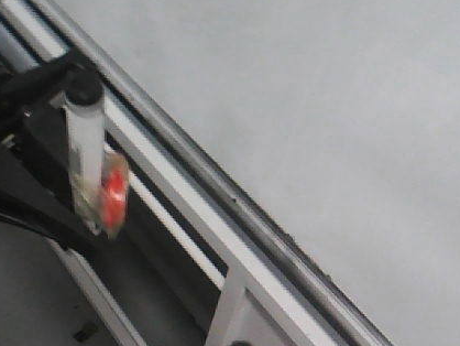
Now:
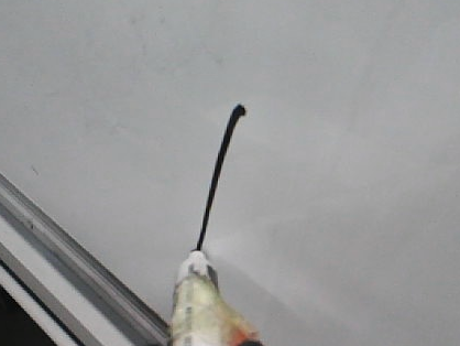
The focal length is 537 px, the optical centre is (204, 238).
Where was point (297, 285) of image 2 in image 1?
[311, 137]
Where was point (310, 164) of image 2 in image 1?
[325, 52]
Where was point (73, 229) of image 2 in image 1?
[164, 100]
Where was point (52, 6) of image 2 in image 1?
out of view
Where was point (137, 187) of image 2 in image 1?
[214, 68]
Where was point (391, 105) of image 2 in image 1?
[371, 15]
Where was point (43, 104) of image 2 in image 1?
[154, 2]
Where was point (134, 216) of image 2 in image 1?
[210, 89]
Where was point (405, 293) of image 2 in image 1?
[371, 138]
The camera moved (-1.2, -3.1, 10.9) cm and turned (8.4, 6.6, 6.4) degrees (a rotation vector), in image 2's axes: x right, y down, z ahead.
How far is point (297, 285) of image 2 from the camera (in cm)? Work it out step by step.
Match in image 1: (311, 137)
Lens distortion: small
Corrected for the turn = (311, 137) rotated by (-8.4, -6.6, -6.4) degrees = (239, 210)
Parallax in y = 210 − 285 = -75 px
Pixels from centre = 210 − 238 = -28 px
Depth = (focal length × move down − pixels from centre × move ahead) / parallax = (537 × (-3.1) − (-28) × 10.9) / (-75) = (-1664.7 − (-305.2)) / (-75) = -1359.5 / (-75) = 18.1 cm
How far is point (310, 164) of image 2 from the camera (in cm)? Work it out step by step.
Match in image 1: (325, 52)
Lens distortion: small
Corrected for the turn = (325, 52) rotated by (-8.4, -6.6, -6.4) degrees = (242, 131)
Parallax in x = 242 − 310 = -68 px
Pixels from centre = 242 − 204 = 38 px
Depth = (focal length × move right − pixels from centre × move ahead) / parallax = (537 × (-1.2) − 38 × 10.9) / (-68) = (-644.4 − 414.2) / (-68) = -1058.6 / (-68) = 15.6 cm
